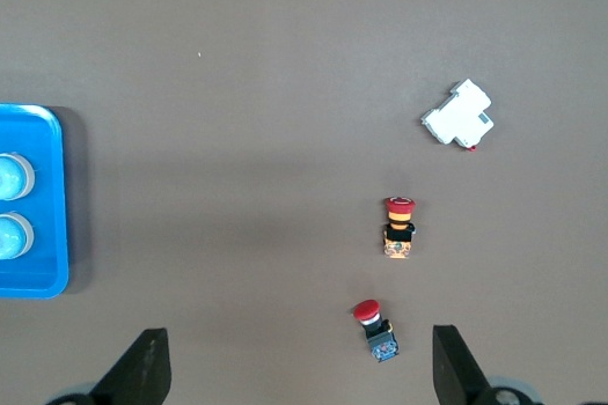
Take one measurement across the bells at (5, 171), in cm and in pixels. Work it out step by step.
Physical size ≈ 6.3 cm
Endpoints: (5, 153), (5, 200)
Size in the image = 200 - 153 = 47 px
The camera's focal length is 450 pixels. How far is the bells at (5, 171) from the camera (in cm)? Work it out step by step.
Distance from the camera = focal length * physical size / size in the image = 450 * 6.3 / 47 = 60.3 cm
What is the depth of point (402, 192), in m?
0.608
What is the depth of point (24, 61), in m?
0.595
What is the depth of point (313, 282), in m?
0.628
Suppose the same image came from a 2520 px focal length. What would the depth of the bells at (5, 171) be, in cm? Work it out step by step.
Distance from the camera = focal length * physical size / size in the image = 2520 * 6.3 / 47 = 337.8 cm
